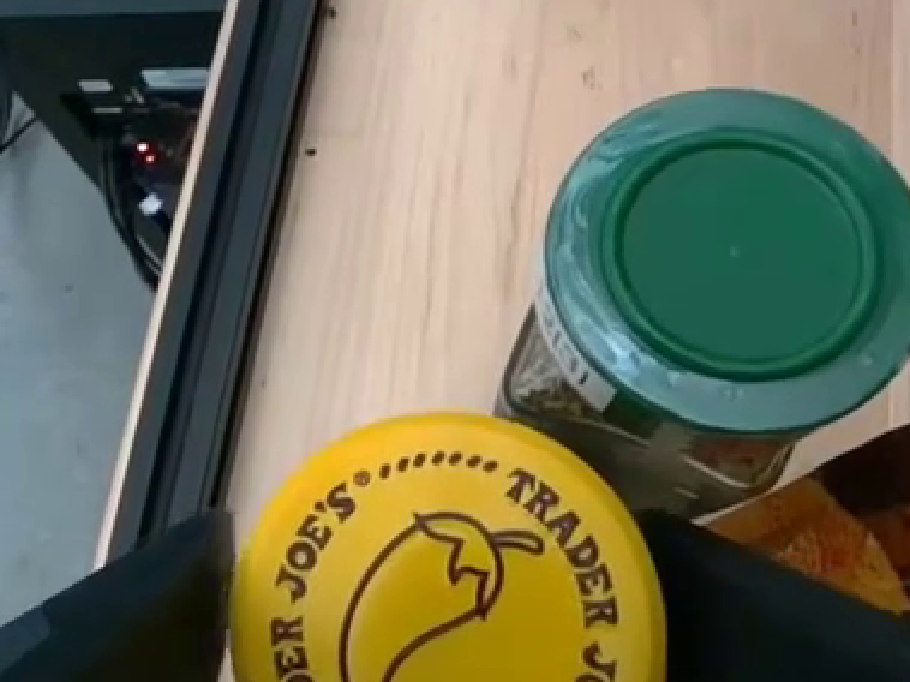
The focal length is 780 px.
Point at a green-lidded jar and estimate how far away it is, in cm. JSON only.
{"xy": [726, 322], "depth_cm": 8.9}
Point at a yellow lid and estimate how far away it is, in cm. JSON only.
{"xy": [447, 608], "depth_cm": 8.2}
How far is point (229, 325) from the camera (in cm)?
19.5
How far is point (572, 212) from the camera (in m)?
0.093
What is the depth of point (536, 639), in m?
0.081
